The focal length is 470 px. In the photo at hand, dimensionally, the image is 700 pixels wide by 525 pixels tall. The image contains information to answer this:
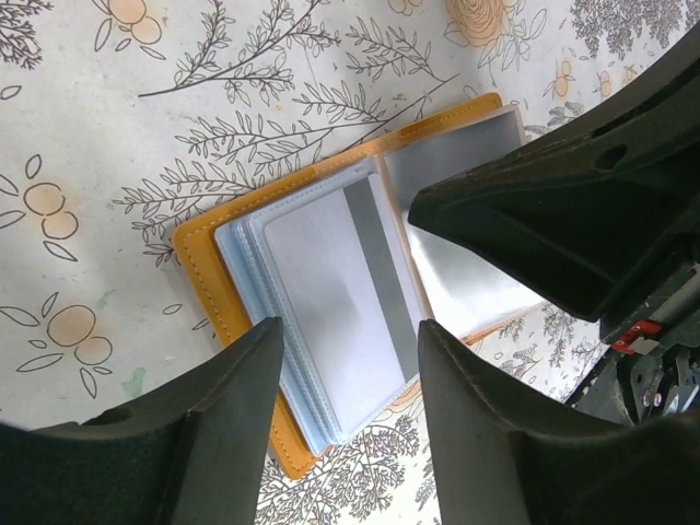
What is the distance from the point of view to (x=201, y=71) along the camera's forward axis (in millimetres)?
151

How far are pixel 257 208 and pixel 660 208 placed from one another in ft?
0.411

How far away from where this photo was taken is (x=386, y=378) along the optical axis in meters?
0.186

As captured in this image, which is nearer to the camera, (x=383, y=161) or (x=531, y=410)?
(x=531, y=410)

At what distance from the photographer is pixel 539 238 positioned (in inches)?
6.48

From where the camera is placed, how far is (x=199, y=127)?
6.01 inches

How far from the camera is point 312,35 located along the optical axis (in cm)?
17.2

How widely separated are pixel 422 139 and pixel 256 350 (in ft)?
0.405

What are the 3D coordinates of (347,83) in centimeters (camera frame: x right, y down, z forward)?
(-0.1, -6.9, 18.2)

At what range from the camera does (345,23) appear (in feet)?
0.588

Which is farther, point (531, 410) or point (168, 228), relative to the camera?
point (168, 228)

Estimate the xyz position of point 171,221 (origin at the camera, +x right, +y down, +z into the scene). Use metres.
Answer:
(-0.057, -0.013, 0.150)

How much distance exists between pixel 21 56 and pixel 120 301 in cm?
7.1

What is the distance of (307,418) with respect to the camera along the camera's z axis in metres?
0.170

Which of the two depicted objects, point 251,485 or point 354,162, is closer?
point 251,485

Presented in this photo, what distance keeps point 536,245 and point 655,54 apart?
0.243 metres

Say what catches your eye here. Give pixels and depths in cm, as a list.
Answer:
- striped card (329, 295): 16.9 cm
- open holder (203, 257): 15.0 cm

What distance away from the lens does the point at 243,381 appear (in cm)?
10.3
